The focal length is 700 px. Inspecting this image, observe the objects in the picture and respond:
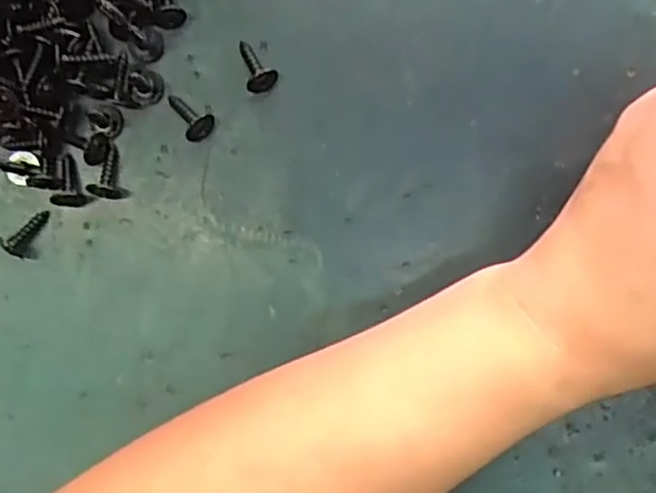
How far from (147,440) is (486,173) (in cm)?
16.4

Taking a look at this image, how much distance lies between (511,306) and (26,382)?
0.193 meters

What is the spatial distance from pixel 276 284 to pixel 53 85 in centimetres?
11.4

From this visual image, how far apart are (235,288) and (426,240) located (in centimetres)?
8.0

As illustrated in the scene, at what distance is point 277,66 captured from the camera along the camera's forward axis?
0.922 ft

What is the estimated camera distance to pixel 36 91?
267mm

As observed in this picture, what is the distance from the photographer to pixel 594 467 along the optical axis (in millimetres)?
287

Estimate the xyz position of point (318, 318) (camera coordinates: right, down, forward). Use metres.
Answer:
(-0.004, 0.029, 0.287)

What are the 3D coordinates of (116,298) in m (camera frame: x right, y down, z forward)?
(-0.085, 0.021, 0.285)

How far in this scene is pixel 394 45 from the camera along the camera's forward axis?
28.0 cm

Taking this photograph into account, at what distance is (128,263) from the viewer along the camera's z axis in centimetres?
28.4

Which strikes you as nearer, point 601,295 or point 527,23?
point 601,295

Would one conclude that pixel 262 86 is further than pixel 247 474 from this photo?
Yes

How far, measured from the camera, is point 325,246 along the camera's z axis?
285 millimetres

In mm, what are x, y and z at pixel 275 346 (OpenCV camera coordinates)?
(-21, 41, 287)

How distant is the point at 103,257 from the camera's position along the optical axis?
0.284 m

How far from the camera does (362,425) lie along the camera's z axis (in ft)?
0.697

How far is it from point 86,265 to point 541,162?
0.188 metres

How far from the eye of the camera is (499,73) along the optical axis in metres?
0.284
